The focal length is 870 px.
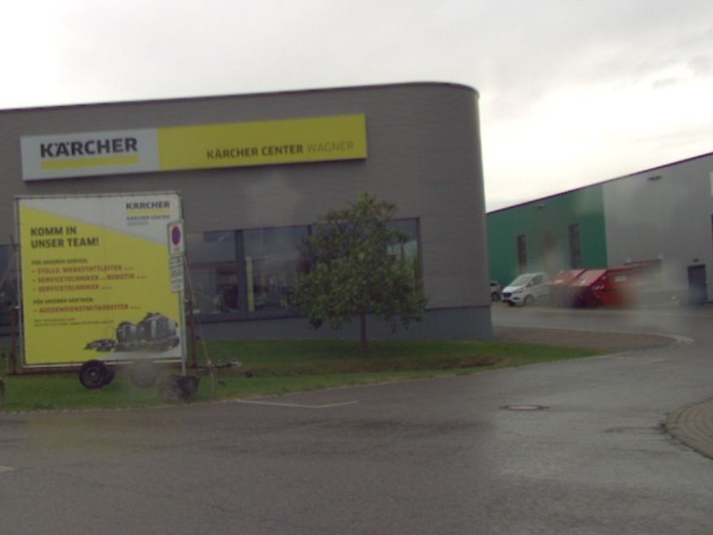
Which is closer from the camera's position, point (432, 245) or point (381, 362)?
point (381, 362)

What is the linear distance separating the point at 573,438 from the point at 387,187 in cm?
2064

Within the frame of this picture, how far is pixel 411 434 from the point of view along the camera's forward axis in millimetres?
11103

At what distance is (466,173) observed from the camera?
3175 cm

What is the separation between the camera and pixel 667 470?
8674mm

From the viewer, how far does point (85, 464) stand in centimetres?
1798

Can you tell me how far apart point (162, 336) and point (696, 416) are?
10.7 metres

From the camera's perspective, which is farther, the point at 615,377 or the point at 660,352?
the point at 660,352

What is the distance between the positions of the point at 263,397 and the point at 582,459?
8640mm

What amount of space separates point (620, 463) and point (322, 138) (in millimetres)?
22440

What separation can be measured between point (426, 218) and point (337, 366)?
7.91 metres

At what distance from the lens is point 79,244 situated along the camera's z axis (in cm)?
1835

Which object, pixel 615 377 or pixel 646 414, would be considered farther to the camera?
pixel 615 377

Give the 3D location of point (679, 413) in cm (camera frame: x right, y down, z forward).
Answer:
(441, 198, 1270)

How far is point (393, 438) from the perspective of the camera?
1088 cm

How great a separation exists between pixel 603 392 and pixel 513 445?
698 centimetres

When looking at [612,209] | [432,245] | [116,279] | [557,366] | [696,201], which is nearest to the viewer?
[116,279]

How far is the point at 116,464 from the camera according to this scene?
18.1 meters

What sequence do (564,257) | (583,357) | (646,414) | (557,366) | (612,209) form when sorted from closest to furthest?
(646,414) → (557,366) → (583,357) → (612,209) → (564,257)

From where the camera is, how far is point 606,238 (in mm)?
58413

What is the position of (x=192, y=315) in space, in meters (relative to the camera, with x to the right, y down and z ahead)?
(-3.59, 1.01, 18.69)

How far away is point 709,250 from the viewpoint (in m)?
50.7

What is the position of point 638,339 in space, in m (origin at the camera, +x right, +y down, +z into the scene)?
(9.46, 2.42, 31.21)
